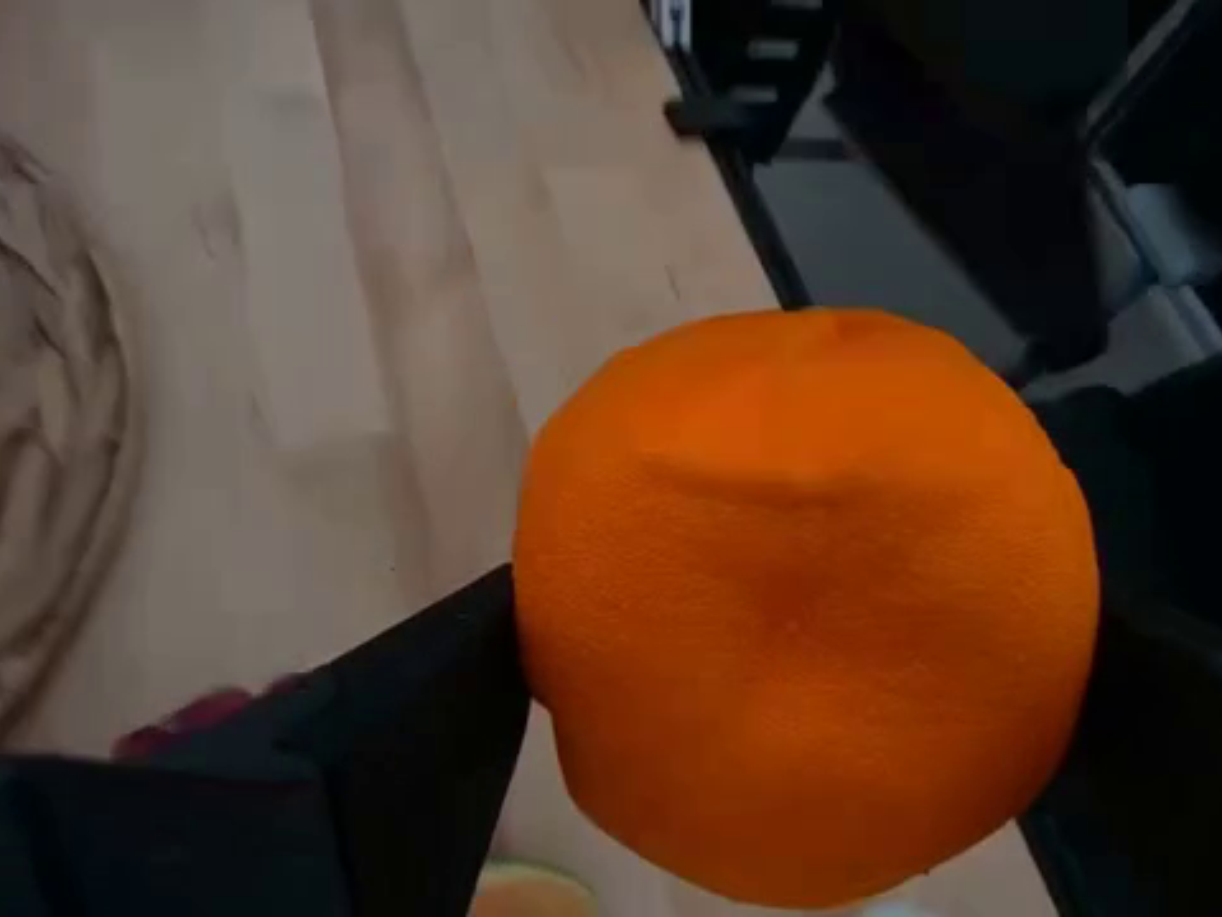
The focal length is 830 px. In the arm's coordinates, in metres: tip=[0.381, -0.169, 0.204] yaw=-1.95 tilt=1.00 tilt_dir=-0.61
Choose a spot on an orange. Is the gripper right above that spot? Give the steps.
Orange: pixel (808, 576)
Going straight down, the gripper lands at: (802, 610)
Gap right in the picture ≈ -0.011 m
Gap up in the picture ≈ -0.010 m (as if seen from straight overhead; perspective puts the point's pixel above the landing spot)
Picture right, in the arm's axes = (cos(yaw), sin(yaw)) = (cos(-1.95), sin(-1.95)) = (-0.370, -0.929)
Picture up, in the arm's axes = (-sin(yaw), cos(yaw)) = (0.929, -0.370)
Move = gap right × picture right + gap up × picture up = -0.011 × (-0.370, -0.929) + (-0.010) × (0.929, -0.370) = (-0.005, 0.014) m
Goal = tip + move = (0.381, -0.169) + (-0.005, 0.014) = (0.376, -0.155) m
Distance to move = √((-0.005)² + 0.014²) = 0.015 m
Lined up (within 0.02 m)? 0.015 < 0.02, so yes
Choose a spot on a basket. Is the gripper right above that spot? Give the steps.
Basket: pixel (21, 393)
Going straight down, the gripper lands at: (802, 610)
Gap right in the picture ≈ -0.196 m
Gap up in the picture ≈ 0.127 m
Picture right, in the arm's axes = (cos(yaw), sin(yaw)) = (cos(-1.95), sin(-1.95)) = (-0.370, -0.929)
Picture up, in the arm's axes = (-sin(yaw), cos(yaw)) = (0.929, -0.370)
Move = gap right × picture right + gap up × picture up = -0.196 × (-0.370, -0.929) + 0.127 × (0.929, -0.370) = (0.191, 0.135) m
Goal = tip + move = (0.381, -0.169) + (0.191, 0.135) = (0.572, -0.034) m
Distance to move = √(0.191² + 0.135²) = 0.234 m
Lined up (within 0.02 m)? 0.234 ≥ 0.02, so no
